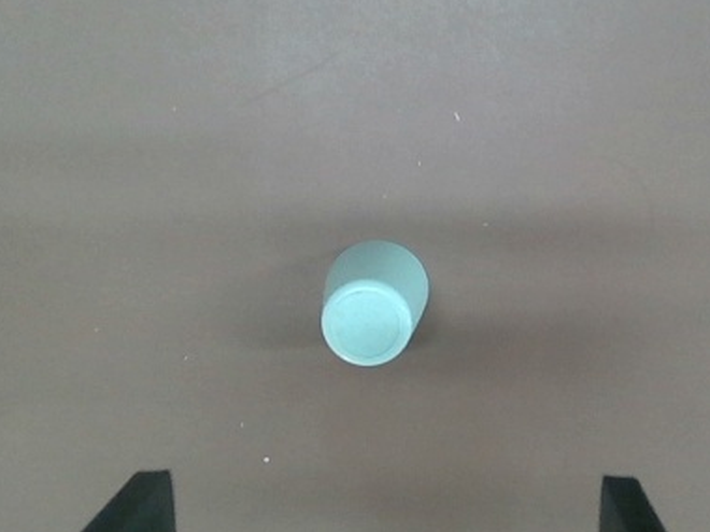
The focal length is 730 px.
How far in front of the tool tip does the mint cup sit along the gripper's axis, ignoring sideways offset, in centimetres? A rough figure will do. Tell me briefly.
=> 28 centimetres or so.
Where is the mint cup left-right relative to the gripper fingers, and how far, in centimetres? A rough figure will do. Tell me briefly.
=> Roughly 3 centimetres left.
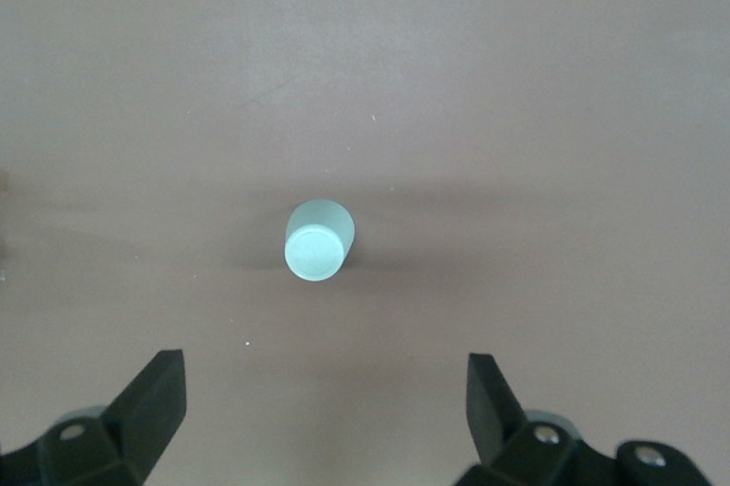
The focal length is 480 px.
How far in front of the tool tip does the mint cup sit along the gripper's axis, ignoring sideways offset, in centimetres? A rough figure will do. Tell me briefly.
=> 29 centimetres or so.
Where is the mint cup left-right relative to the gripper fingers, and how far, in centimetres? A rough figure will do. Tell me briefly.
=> Roughly 3 centimetres left.
